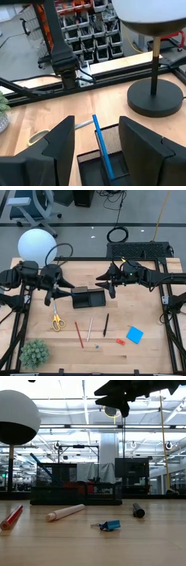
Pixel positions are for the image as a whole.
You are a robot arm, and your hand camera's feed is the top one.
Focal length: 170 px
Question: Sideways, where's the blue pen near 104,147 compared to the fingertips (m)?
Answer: Approximately 0.035 m right.

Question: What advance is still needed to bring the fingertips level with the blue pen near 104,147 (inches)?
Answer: I'd say 6.5 in.

